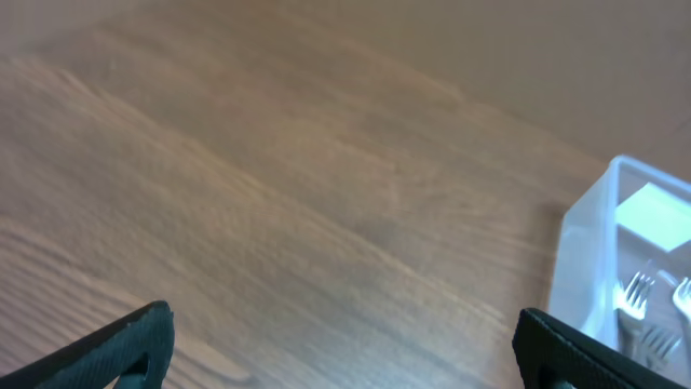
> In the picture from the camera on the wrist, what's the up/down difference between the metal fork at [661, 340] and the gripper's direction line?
Aligning the fingers with the metal fork at [661, 340], as seen in the wrist camera, takes a vertical move of 22.7 cm down.
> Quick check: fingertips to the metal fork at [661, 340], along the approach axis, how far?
Projected onto the approach axis, the distance from the fingertips to the metal fork at [661, 340] comes to 19.3 cm.
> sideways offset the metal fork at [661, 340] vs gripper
I need to move sideways to line up with the metal fork at [661, 340], and the move is 33.3 cm to the right.
